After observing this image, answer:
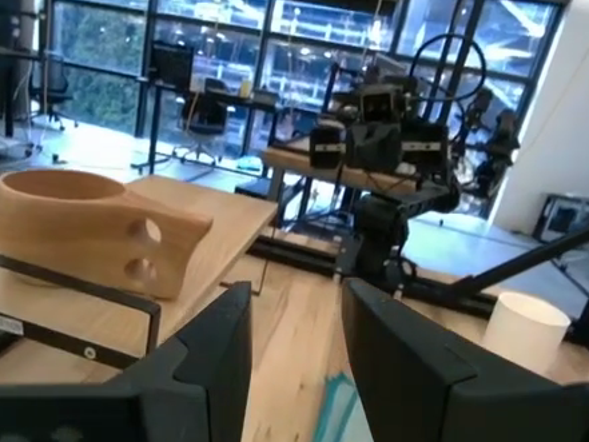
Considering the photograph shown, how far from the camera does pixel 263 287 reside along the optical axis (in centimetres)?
69.3

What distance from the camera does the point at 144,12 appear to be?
466.2 centimetres

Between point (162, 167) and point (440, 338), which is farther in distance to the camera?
point (162, 167)

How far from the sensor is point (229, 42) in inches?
183.86

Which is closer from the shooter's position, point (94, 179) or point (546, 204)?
point (94, 179)

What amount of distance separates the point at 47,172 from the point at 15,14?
165.57 inches

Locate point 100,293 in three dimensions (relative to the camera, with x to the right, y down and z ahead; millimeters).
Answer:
(-109, 41, 234)

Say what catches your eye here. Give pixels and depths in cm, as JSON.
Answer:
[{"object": "white mug", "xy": [525, 330], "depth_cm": 57.9}]

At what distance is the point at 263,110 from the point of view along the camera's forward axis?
419.2 centimetres

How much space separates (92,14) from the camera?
4728 mm

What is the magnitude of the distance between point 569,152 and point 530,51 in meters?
1.102

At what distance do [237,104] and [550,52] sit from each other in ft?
10.365

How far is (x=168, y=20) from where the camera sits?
469.0cm

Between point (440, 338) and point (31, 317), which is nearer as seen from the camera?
point (440, 338)

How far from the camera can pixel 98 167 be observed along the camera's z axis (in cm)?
387.4

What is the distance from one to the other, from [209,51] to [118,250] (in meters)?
4.900

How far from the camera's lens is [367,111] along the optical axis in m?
0.627

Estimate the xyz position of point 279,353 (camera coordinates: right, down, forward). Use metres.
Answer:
(-0.019, 0.163, 0.533)
